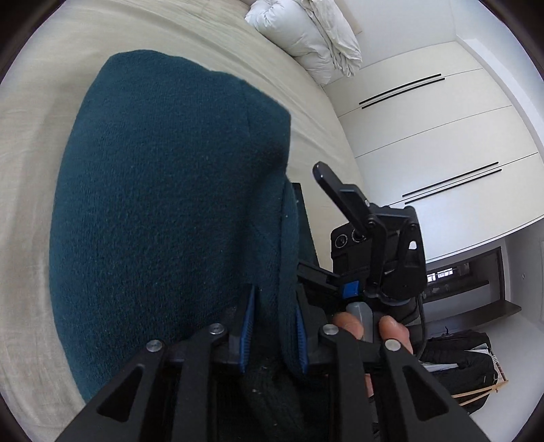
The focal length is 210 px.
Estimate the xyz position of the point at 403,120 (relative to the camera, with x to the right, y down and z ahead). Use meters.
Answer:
(1.135, -1.004, 1.349)

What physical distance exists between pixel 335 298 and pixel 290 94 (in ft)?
1.773

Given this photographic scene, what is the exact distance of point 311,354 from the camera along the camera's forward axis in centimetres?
6.8

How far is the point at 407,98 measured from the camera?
4.241 ft

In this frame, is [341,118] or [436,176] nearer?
[436,176]

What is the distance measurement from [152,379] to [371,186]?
180.5 cm

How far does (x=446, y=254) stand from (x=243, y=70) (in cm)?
163.1

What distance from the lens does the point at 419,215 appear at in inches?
51.14

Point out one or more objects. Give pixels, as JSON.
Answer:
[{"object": "dark teal garment", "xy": [163, 190]}, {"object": "white duvet", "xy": [306, 37]}, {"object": "beige bed", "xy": [40, 170]}]

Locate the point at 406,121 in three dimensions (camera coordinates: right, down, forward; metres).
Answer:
(1.152, -0.992, 1.332)

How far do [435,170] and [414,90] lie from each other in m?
0.837

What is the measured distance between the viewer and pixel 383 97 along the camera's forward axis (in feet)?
4.743

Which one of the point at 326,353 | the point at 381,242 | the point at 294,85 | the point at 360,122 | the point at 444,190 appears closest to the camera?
the point at 326,353

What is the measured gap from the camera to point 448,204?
113.5cm

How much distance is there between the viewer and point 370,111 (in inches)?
60.83

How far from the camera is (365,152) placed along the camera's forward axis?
5.242ft

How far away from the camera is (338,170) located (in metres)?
0.574

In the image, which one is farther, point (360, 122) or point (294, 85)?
point (360, 122)
